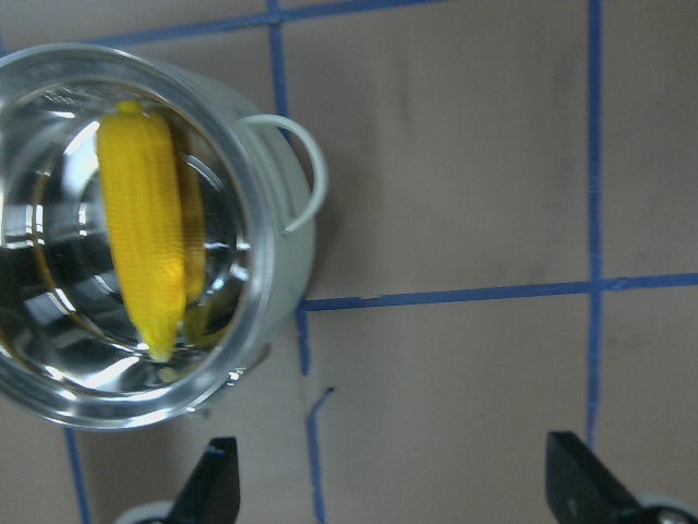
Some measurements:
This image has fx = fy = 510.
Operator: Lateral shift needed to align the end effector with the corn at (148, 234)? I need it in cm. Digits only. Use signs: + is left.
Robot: 15.3
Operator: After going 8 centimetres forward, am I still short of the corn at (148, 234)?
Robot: yep
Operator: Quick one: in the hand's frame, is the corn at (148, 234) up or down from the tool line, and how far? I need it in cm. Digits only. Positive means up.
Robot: 5.8
